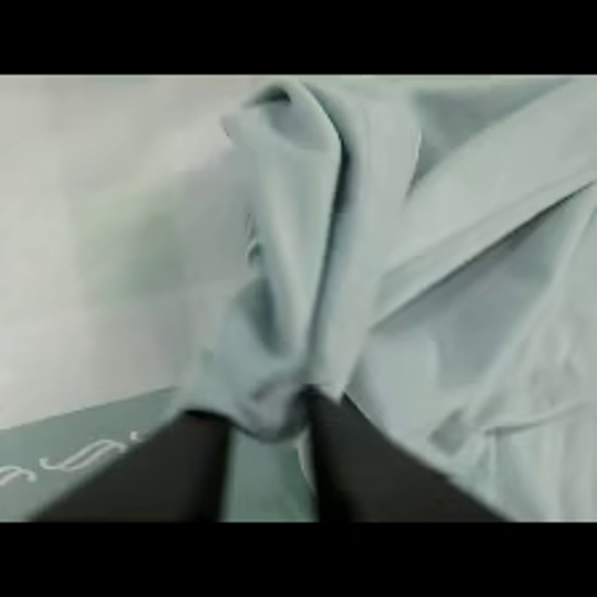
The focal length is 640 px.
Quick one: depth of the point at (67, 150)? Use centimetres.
About 23.4 centimetres.
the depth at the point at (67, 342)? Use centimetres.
About 24.3 centimetres.
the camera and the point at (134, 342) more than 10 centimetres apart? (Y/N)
Y.
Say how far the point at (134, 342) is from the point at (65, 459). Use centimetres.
About 5.2 centimetres.
